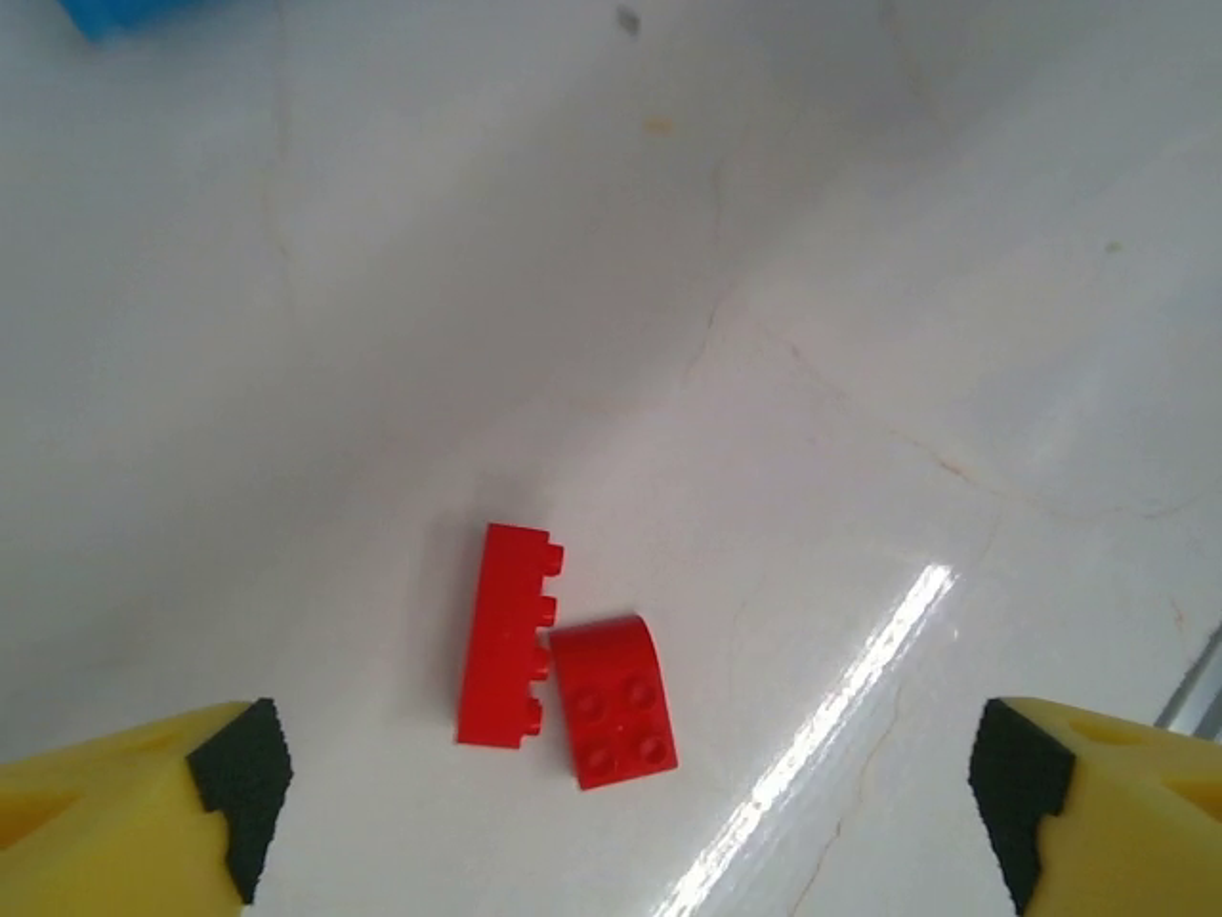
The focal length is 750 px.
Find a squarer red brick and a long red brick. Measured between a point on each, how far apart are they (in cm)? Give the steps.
Squarer red brick: pixel (611, 702), depth ≈ 23.0 cm
Long red brick: pixel (506, 635), depth ≈ 21.9 cm
Difference across the image ≈ 3.8 cm
Depth difference = 23.0 - 21.9 = 1.1 cm
Straight-line distance = √(difference across the image² + depth difference²) = √(3.8² + 1.1²) = 4.0 cm
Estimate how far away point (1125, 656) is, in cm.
28.1
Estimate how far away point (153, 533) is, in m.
0.238
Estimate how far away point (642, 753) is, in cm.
22.8
